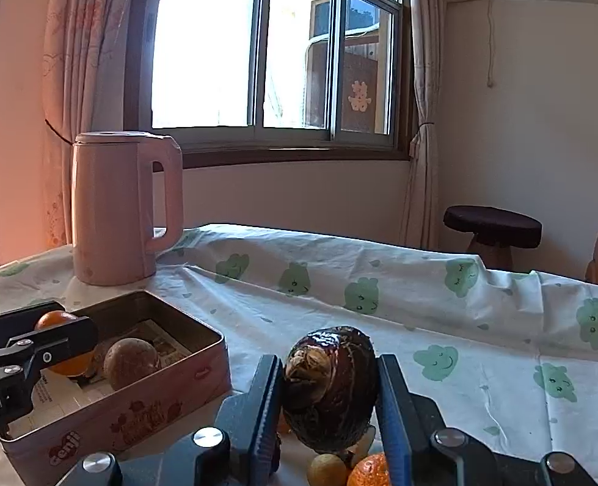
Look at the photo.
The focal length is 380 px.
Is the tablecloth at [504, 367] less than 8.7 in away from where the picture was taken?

no

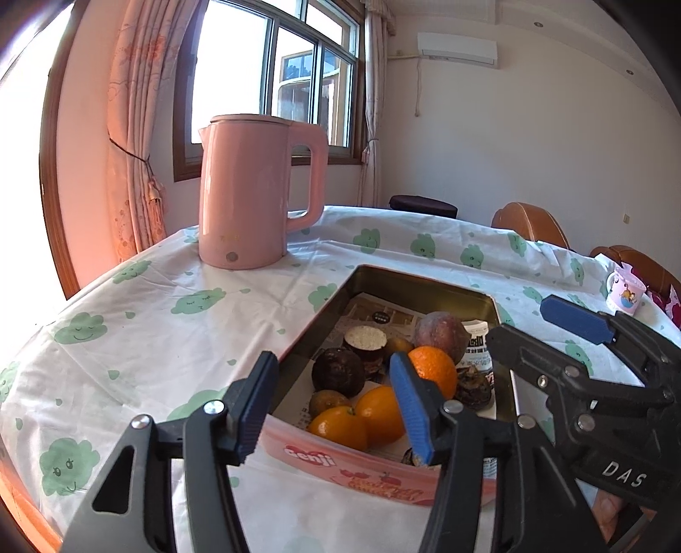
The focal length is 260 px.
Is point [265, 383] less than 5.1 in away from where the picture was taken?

yes

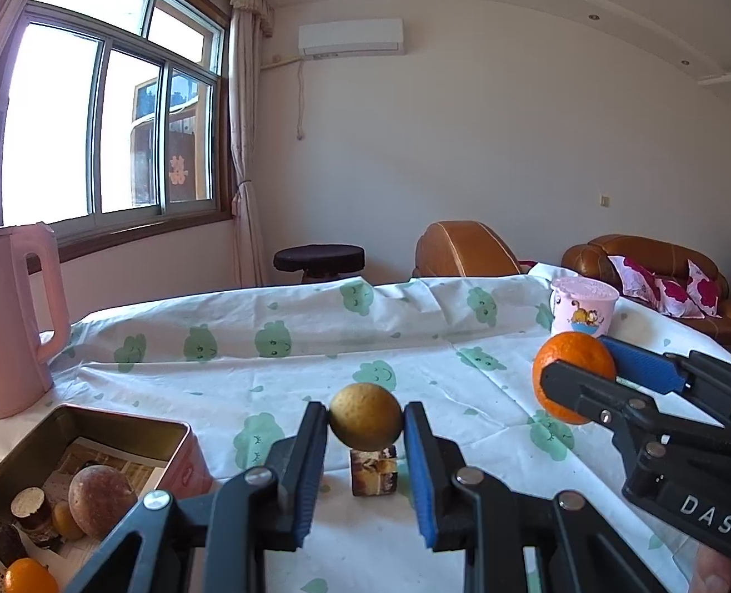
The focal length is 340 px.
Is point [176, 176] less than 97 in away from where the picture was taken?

yes

